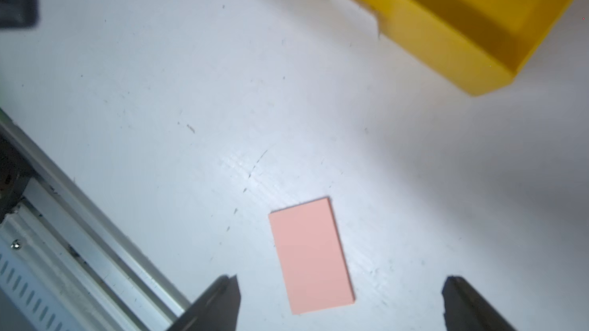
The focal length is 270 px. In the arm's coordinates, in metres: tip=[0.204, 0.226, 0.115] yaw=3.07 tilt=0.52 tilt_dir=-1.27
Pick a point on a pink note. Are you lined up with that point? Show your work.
Pink note: pixel (314, 270)
Going straight down, the gripper lands at: (364, 214)
Error right in the picture: about -0.039 m
Error up in the picture: about -0.043 m
Picture right, in the arm's axes = (cos(yaw), sin(yaw)) = (cos(3.07), sin(3.07)) = (-0.997, 0.072)
Picture up, in the arm's axes = (-sin(yaw), cos(yaw)) = (-0.072, -0.997)
Move = error right * picture right + error up * picture up = -0.039 * (-0.997, 0.072) + (-0.043) * (-0.072, -0.997) = (0.042, 0.040) m
Target = tip + move = (0.204, 0.226) + (0.042, 0.040) = (0.246, 0.266) m
Length of the move = sqrt(0.042^2 + 0.040^2) = 0.058 m
Lined up (within 0.02 m)? 0.058 >= 0.02, so no
